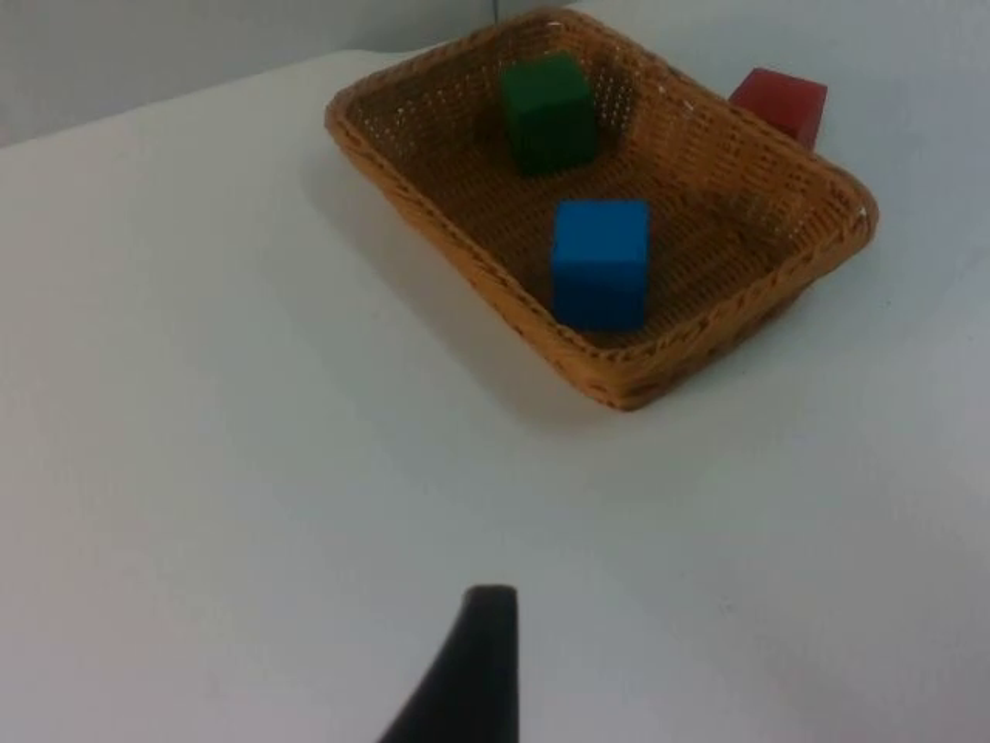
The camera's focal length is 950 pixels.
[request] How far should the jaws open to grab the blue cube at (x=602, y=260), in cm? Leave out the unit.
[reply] 4.8
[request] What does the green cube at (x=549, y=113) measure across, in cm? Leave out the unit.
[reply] 5.6
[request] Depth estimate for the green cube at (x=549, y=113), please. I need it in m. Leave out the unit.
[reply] 0.575
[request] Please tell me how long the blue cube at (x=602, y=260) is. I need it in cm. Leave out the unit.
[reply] 7.0
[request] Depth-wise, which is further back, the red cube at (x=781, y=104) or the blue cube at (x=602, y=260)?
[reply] red cube
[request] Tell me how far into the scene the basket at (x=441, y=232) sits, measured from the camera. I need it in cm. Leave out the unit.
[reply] 50.0
